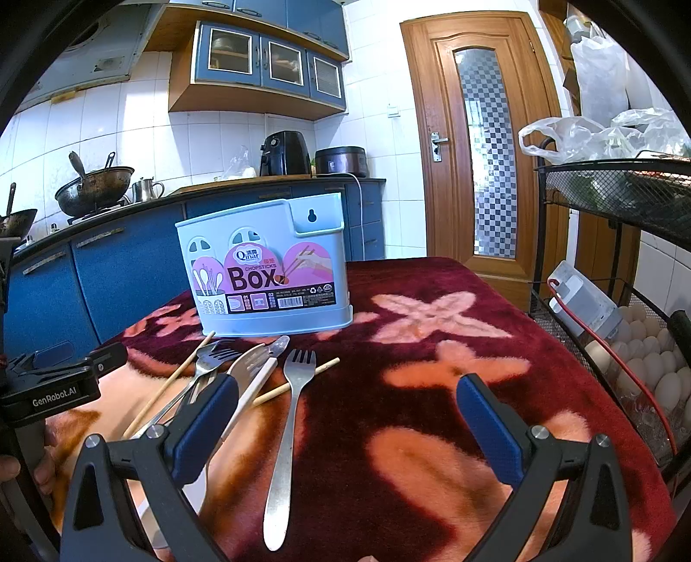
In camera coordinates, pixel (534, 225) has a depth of 1138 millimeters.
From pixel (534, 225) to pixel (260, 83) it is 1596 millimeters.
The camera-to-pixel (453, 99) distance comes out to 1079 millimeters.
